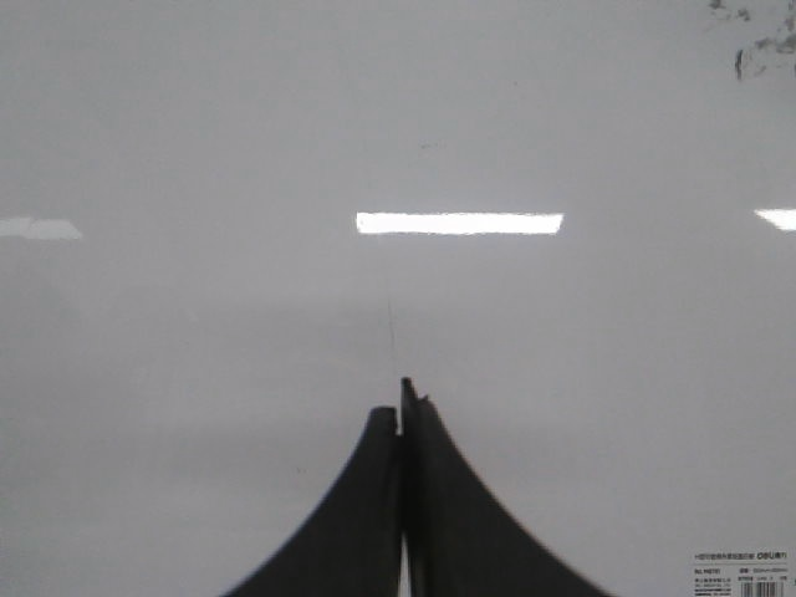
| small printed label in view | YES |
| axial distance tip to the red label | Red label not found |
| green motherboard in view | NO |
